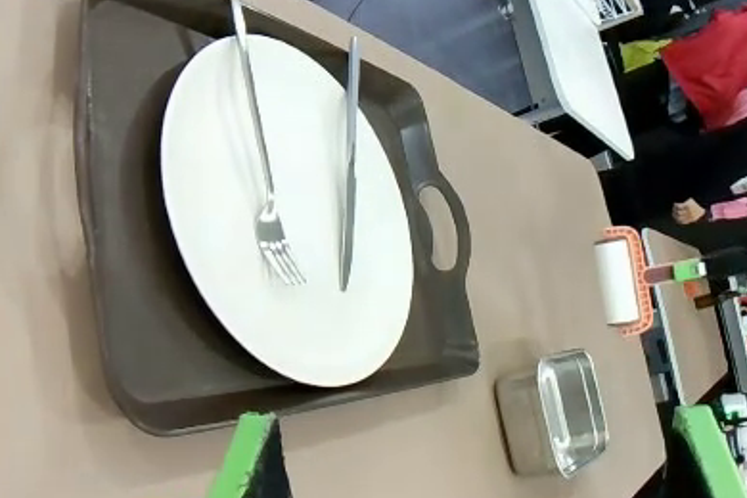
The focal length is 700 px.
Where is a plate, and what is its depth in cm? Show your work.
Pixel: (288, 215)
Edges: (205, 48), (368, 375)
Size in the image = sqrt((368 - 205)^2 + (375 - 48)^2) = 365 px
Physical size: about 25.1 cm
Distance from the camera = focal length * physical size / size in the image = 700 * 25.1 / 365 = 48.1 cm
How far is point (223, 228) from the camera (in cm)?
41.0
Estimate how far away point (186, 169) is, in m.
0.393
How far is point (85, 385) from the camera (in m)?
0.310
